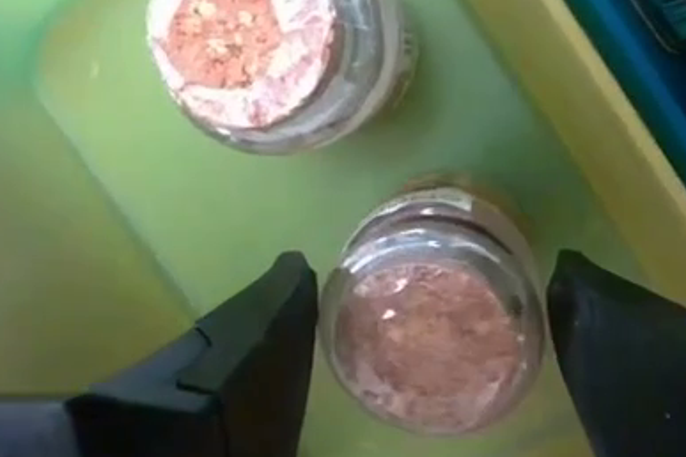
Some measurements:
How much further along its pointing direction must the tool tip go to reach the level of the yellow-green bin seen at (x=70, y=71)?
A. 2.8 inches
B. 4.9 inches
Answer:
A
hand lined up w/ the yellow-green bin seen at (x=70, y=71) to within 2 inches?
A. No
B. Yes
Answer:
A
